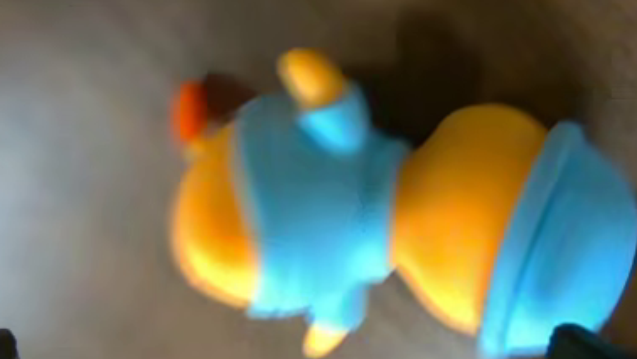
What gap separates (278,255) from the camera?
0.389 ft

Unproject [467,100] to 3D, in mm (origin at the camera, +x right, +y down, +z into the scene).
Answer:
(40, -21, 148)

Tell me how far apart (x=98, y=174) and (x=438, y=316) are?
12.0 centimetres

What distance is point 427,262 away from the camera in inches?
4.75

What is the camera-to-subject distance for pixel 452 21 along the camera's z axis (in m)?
0.143

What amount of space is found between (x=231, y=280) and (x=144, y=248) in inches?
3.05

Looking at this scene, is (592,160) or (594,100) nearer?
(592,160)

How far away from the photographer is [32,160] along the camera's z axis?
0.187 m

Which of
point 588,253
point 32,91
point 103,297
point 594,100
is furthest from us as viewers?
point 103,297

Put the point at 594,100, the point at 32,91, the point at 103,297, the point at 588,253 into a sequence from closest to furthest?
the point at 588,253
the point at 594,100
the point at 32,91
the point at 103,297

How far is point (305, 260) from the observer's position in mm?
121

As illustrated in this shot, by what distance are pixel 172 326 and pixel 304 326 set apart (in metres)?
0.049

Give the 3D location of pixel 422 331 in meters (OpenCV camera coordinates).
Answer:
(0.032, 0.047, 0.174)

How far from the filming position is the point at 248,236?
11.9 cm

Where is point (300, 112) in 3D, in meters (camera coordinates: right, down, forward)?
(-0.004, -0.016, 0.127)

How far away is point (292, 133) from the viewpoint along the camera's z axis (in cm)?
12.5

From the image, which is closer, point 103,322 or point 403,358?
point 403,358

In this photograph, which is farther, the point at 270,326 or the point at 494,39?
the point at 270,326

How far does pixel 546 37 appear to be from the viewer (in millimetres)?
139

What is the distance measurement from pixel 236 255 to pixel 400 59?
0.070 meters

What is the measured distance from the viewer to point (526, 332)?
0.115 m

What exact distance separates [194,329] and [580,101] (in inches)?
5.62

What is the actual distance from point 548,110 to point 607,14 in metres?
0.027
